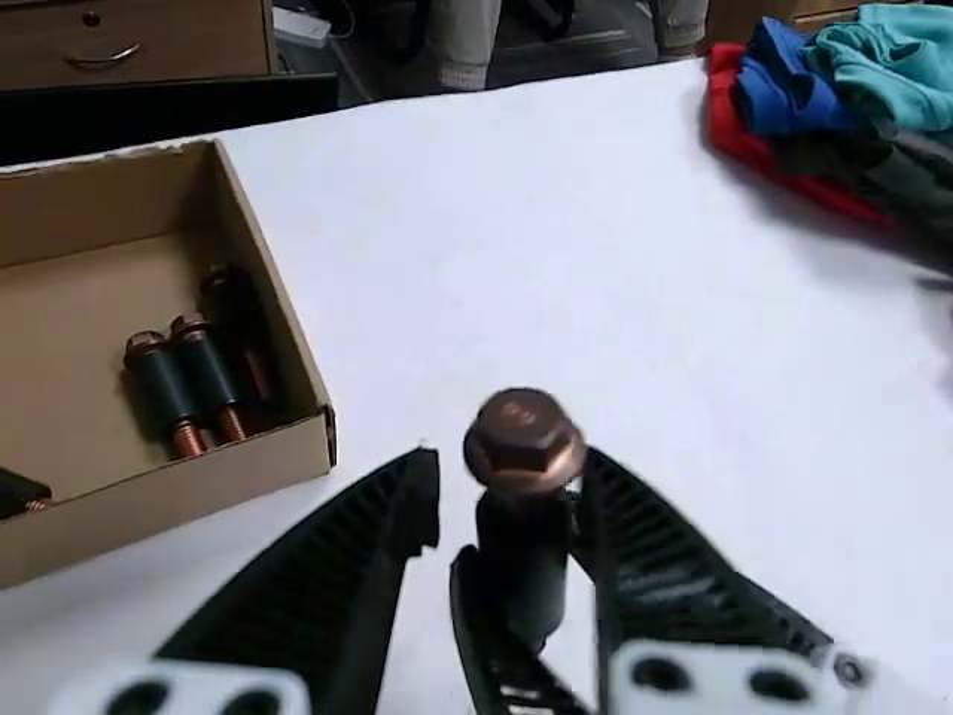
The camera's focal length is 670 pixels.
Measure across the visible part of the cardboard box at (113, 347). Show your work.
True span ≈ 16.3 cm
Endpoints: (49, 167), (176, 525)
Span in pixels = √((176 − 49)² + (525 − 167)²) = 380 px
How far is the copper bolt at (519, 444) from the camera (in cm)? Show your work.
True span ≈ 1.9 cm
Endpoints: (486, 402), (556, 490)
Span in pixels = √((556 − 486)² + (490 − 402)²) = 112 px
Depth = focal length × true span ÷ span in pixels = 670 × 1.9 ÷ 112 = 11.4 cm
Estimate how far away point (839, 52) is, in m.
0.407
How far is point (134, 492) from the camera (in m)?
0.225
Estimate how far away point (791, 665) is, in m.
0.073
